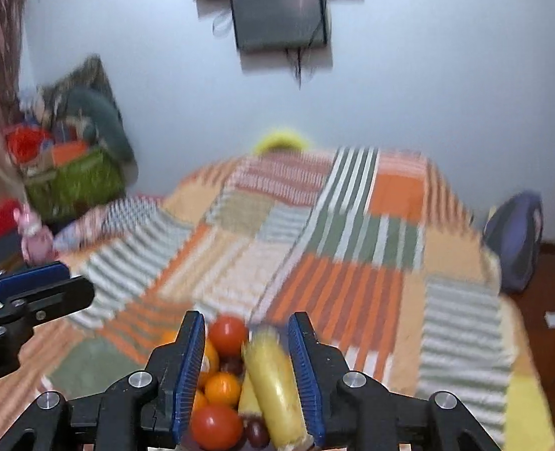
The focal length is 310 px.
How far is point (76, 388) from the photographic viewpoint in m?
0.271

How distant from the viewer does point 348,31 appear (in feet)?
3.708

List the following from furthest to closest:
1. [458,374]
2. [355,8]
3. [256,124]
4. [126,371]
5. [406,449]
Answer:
[256,124] → [355,8] → [126,371] → [458,374] → [406,449]

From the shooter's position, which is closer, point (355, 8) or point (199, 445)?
point (199, 445)

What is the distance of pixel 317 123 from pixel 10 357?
1.434 metres

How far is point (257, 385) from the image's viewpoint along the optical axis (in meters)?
0.240

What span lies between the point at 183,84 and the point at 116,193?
31.57 inches

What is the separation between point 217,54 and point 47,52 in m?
1.267

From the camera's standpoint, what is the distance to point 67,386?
0.269 metres

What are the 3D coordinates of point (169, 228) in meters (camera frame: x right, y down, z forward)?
(-0.211, 0.004, 0.581)

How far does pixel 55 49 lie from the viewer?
1.369 m

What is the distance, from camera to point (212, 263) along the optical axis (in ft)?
1.636

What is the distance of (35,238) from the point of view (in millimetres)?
835

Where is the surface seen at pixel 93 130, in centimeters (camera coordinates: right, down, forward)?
(-98.9, -54.0, 142.3)

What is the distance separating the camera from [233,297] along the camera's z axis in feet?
1.403

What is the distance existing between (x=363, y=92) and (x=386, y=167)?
721 mm

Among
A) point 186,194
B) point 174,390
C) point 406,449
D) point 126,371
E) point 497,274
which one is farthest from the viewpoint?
point 186,194

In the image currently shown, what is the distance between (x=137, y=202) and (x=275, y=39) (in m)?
0.874

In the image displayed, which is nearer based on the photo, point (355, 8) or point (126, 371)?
point (126, 371)

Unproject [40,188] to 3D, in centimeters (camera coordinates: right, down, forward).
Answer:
(-127.4, -22.9, 131.3)

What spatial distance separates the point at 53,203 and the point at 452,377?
5.859 feet

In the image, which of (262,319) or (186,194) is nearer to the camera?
(262,319)

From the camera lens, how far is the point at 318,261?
1.650 ft
